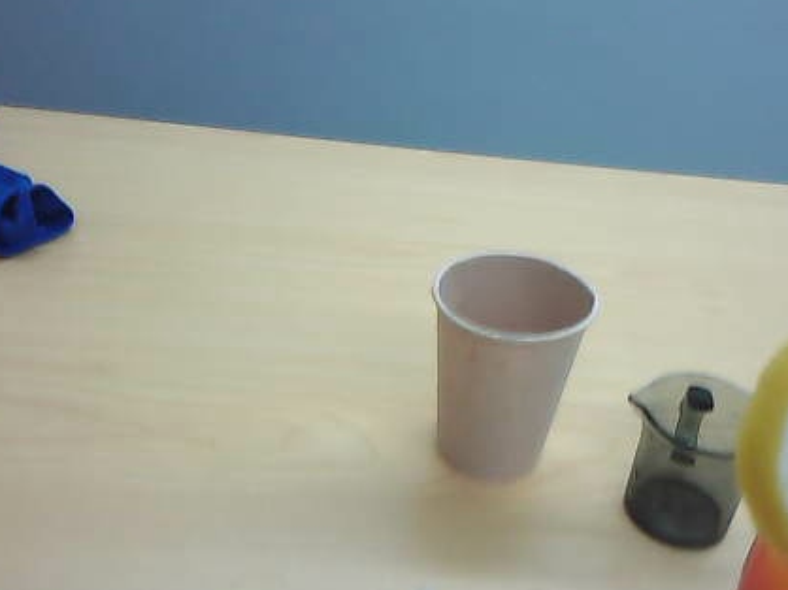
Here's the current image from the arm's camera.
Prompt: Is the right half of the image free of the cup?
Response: No.

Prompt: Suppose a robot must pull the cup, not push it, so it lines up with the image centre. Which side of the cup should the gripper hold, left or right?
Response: Left.

